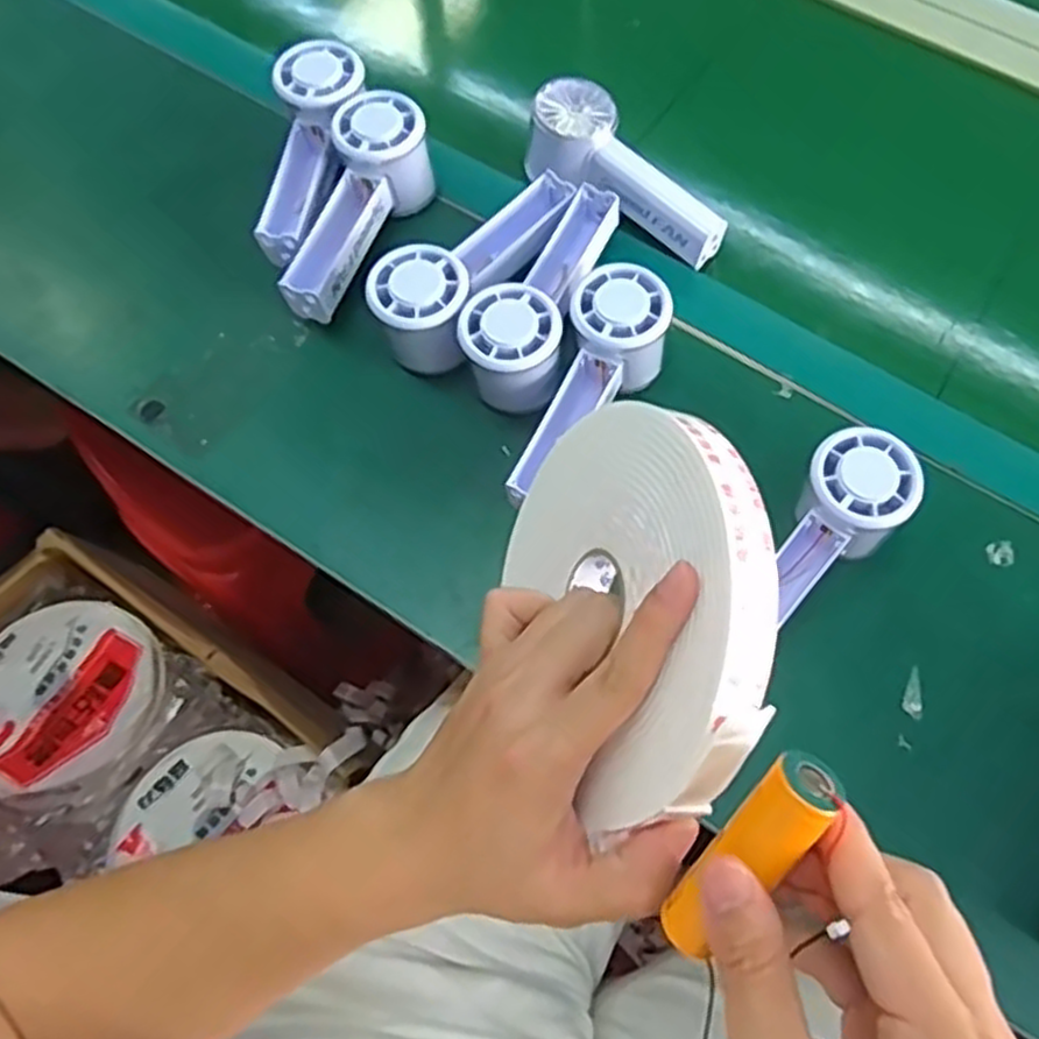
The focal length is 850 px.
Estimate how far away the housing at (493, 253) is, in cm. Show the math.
Edge pixels: (548, 172), (407, 370)
True size: about 15.1 cm
Size in the image = sqrt((548 - 407)^2 + (370 - 172)^2) = 243 px
Depth = focal length * true size / size in the image = 850 * 15.1 / 243 = 52.8 cm
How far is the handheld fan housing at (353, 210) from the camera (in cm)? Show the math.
Edge pixels: (402, 93), (325, 325)
True size: about 15.7 cm
Size in the image = sqrt((402 - 325)^2 + (325 - 93)^2) = 244 px
Depth = focal length * true size / size in the image = 850 * 15.7 / 244 = 54.7 cm
